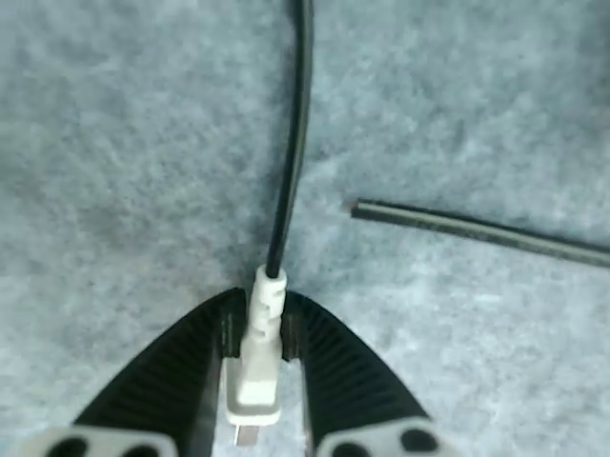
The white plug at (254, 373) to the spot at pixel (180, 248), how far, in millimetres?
47 millimetres.

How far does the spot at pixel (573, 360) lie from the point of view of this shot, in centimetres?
15.5 centimetres.

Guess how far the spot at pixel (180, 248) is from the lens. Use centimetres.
14.1 centimetres.

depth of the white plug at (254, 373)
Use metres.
0.123 metres.

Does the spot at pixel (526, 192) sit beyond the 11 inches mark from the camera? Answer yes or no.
No.

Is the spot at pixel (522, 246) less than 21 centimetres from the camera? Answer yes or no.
Yes.

